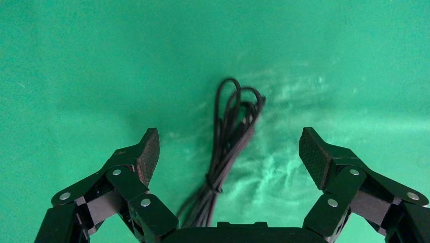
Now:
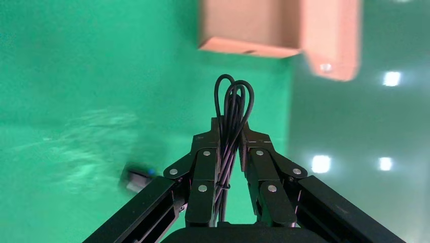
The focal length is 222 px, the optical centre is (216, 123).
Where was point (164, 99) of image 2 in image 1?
[383, 41]
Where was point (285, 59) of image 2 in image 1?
out of view
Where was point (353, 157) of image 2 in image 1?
out of view
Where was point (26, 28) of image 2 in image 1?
out of view
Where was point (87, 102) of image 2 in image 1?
[238, 58]
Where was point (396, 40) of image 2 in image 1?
out of view
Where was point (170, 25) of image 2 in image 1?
out of view
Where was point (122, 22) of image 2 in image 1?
out of view
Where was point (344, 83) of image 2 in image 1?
out of view
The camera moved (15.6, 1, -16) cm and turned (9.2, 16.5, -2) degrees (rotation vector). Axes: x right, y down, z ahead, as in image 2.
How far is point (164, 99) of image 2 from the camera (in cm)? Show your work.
Same point in image 1: (383, 41)
Lens distortion: small
Without the rotation = (383, 41) rotated by (-9.2, -16.5, 2) degrees = (296, 92)
Parallax in x = 296 − 164 = 132 px
Pixels from centre = 296 − 216 = 80 px
Depth = (focal length × move right − pixels from centre × move ahead) ÷ parallax = (222 × 15.6 − 80 × (-16)) ÷ 132 = (3463.2 − (-1280)) ÷ 132 = 4743.2 ÷ 132 = 35.9 cm
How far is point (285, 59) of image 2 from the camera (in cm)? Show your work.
Same point in image 1: out of view, so can't triangulate
Estimated depth ≈ 44.3 cm
